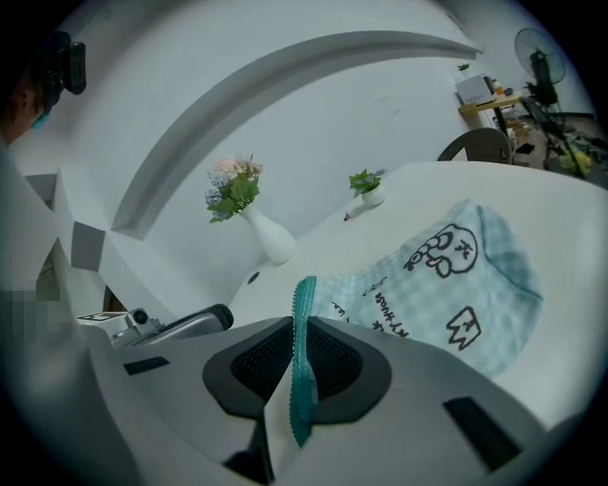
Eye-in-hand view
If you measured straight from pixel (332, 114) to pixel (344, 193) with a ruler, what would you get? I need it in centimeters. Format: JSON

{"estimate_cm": 40.8}

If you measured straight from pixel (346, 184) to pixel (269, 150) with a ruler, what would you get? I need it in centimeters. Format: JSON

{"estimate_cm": 40.0}

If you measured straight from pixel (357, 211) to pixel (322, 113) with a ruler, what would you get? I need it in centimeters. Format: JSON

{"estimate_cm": 57.4}

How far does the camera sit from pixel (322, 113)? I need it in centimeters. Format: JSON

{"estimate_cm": 54.6}

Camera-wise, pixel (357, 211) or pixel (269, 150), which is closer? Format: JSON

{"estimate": "pixel (357, 211)"}

